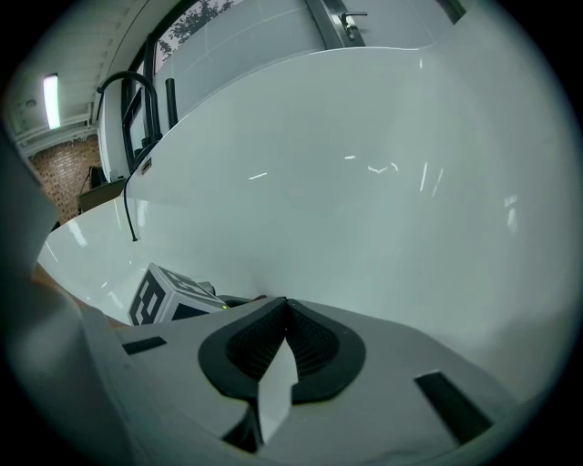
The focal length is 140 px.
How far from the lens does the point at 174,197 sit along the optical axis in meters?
0.256

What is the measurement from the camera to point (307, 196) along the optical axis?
166 mm

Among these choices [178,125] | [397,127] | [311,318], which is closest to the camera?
[311,318]

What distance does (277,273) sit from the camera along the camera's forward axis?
0.692 ft

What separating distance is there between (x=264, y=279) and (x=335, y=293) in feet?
0.381

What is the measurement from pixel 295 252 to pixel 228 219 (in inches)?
4.84

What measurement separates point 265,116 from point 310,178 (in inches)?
4.36

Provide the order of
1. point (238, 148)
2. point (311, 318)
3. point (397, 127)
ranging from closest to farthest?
point (311, 318) < point (397, 127) < point (238, 148)

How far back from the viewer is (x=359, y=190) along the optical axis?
0.472 feet

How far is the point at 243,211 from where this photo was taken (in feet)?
0.661

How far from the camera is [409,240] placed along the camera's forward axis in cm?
13.5

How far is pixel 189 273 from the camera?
30.2cm

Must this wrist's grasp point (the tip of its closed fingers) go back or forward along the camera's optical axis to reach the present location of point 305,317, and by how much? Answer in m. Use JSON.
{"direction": "back", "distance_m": 0.029}

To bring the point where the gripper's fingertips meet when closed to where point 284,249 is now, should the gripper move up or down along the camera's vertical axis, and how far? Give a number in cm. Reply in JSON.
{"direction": "up", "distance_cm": 2.8}

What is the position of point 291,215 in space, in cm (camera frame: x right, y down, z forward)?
(0.1, -2.2, 17.9)

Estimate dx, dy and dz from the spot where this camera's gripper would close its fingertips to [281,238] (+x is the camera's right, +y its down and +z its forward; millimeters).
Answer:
(-6, -44, 86)

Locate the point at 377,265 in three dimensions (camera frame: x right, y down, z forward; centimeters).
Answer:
(11.2, 4.2, 15.7)

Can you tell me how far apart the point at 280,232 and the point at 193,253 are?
0.227m

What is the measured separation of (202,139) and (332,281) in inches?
12.65

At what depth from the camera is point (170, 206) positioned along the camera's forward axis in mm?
270

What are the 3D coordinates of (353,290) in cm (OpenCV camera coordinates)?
(9.1, 8.3, 17.7)

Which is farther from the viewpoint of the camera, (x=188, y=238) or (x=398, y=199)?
(x=188, y=238)

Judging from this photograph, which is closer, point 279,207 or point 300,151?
point 300,151

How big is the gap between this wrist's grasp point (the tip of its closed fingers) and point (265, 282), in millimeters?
127

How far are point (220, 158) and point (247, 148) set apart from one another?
0.053 meters

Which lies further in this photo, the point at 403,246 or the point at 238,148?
the point at 238,148

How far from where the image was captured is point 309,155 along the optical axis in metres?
0.152
